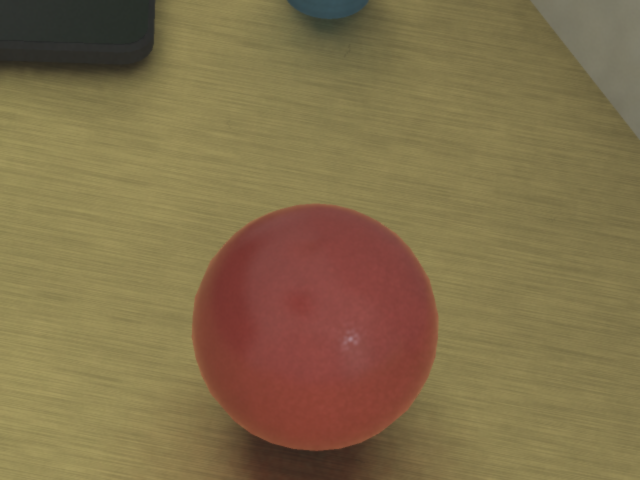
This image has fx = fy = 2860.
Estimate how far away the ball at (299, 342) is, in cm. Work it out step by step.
Real size ≈ 6.6 cm
Endpoints: (228, 414), (402, 240)
Size in the image = √((402 − 228)² + (414 − 240)²) = 246 px
Depth = focal length × real size ÷ size in the image = 2860 × 6.6 ÷ 246 = 76.7 cm
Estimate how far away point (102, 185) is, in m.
0.85
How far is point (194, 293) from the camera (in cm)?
82.5
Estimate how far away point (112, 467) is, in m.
0.78
